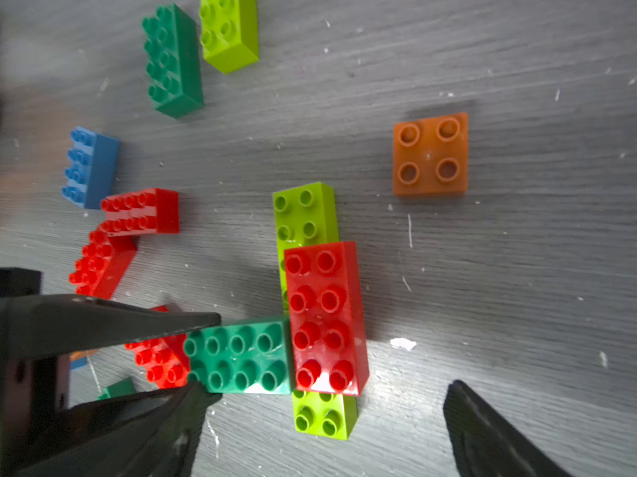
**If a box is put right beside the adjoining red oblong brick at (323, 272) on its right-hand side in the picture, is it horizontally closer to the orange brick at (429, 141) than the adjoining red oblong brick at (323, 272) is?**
Yes.

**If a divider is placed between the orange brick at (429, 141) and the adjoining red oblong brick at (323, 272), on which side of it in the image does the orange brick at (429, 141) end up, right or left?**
Right.

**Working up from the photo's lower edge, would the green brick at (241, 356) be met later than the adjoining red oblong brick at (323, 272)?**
No.

